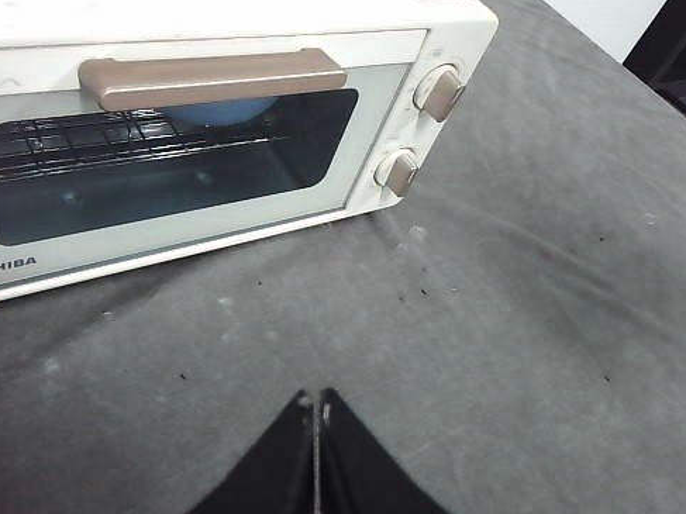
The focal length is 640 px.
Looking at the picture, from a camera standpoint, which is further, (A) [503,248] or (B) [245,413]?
(A) [503,248]

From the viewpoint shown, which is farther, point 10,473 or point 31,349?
point 31,349

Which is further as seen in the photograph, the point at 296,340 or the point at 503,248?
the point at 503,248

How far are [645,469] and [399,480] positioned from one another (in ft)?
1.586

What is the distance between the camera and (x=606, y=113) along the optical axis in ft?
2.918

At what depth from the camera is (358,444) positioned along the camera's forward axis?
9.6 cm

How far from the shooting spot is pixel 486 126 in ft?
2.482

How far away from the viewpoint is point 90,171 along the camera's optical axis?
46.8 centimetres

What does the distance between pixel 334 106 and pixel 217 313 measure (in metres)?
0.167

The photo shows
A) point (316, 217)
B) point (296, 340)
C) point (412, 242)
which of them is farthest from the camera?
point (412, 242)

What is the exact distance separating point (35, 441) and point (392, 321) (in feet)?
0.869

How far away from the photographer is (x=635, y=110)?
0.924m

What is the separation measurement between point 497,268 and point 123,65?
1.321ft

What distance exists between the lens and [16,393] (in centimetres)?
36.6

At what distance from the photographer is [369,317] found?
499 mm

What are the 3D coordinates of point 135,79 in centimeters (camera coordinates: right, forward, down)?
(-9.2, 28.1, -7.9)

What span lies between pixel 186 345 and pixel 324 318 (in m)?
0.109

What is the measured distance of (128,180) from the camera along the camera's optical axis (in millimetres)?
479

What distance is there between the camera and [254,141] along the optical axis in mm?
551

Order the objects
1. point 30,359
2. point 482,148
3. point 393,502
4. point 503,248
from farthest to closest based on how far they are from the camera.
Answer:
point 482,148 → point 503,248 → point 30,359 → point 393,502

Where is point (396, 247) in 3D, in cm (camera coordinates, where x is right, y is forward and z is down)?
(4.7, 56.6, -0.9)

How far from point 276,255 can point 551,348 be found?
0.244 m

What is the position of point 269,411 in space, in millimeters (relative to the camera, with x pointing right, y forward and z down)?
(-48, 416, 101)
